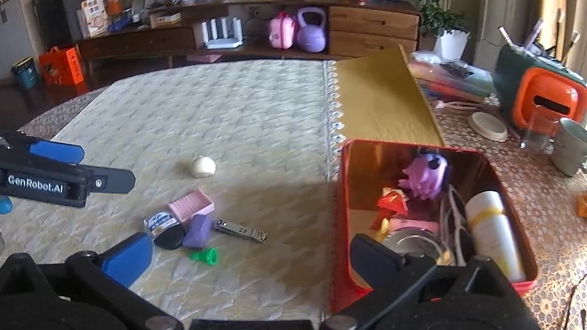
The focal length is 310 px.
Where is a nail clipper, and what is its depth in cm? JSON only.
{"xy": [241, 230], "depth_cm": 30.9}
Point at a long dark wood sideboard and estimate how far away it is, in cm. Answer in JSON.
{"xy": [251, 24], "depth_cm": 195.6}
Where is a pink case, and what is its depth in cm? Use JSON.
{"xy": [282, 29], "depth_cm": 165.0}
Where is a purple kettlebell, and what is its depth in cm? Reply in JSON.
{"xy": [312, 30], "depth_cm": 159.9}
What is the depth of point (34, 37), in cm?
226.1
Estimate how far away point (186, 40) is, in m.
1.865
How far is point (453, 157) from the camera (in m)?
0.298
